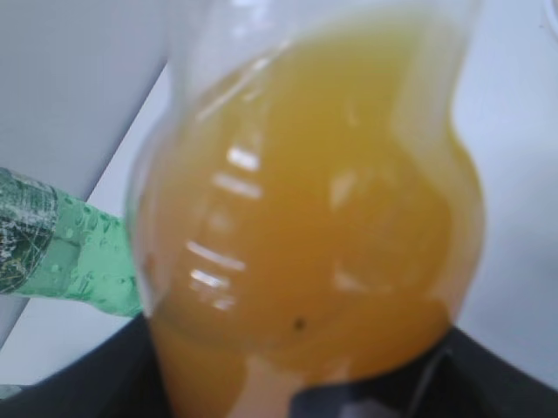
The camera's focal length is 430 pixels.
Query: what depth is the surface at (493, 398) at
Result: It's about 6.5 cm away.
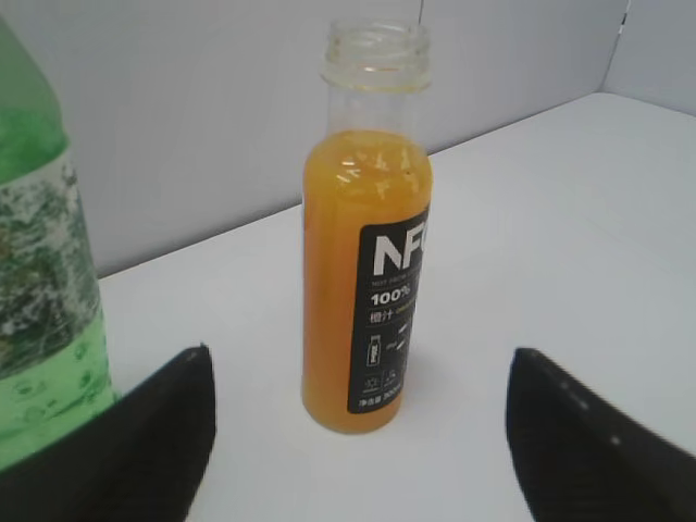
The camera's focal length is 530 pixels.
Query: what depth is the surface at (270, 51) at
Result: It's about 37.9 cm away.
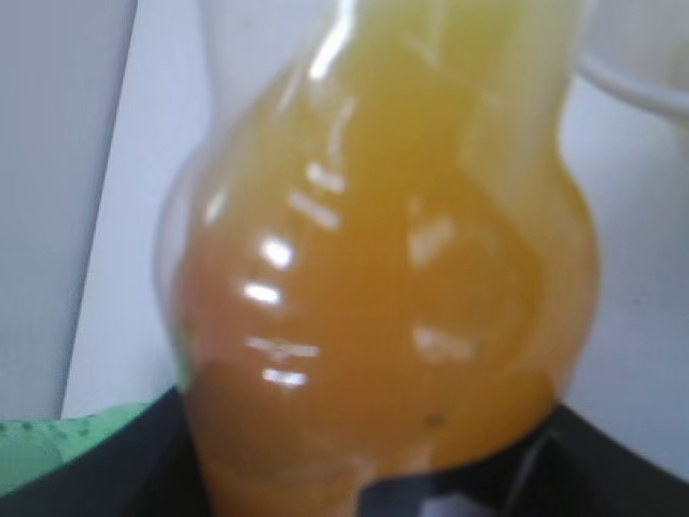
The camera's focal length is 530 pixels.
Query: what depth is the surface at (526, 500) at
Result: It's about 7.8 cm away.
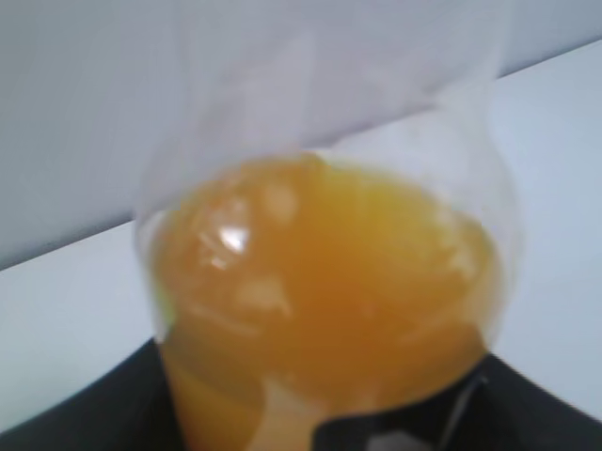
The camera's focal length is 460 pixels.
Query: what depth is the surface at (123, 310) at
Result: It's about 21.3 cm away.
